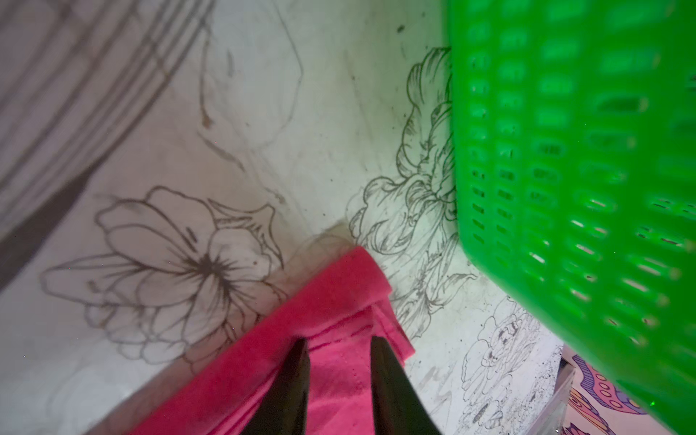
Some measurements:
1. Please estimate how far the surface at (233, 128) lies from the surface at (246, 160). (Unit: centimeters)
Approximately 0.9 centimeters.
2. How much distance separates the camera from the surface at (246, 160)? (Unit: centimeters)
It's about 7.2 centimeters away.
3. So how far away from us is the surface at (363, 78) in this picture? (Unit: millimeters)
Close to 83 millimeters.
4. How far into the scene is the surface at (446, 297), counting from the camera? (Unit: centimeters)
That's 14.8 centimeters.
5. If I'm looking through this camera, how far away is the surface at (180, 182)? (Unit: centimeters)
I'd say 6.6 centimeters.
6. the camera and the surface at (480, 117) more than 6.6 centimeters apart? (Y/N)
Y
